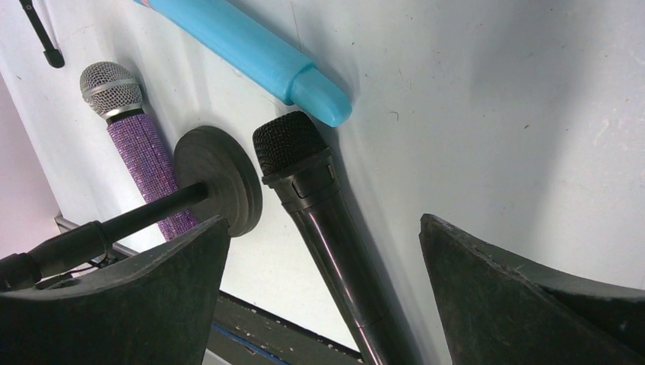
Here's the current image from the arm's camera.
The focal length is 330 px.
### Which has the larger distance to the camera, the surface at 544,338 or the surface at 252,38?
The surface at 252,38.

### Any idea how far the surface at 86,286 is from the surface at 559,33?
189 millimetres.

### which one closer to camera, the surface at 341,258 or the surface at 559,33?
The surface at 559,33.

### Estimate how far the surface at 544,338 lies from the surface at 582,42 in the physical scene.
132 millimetres.

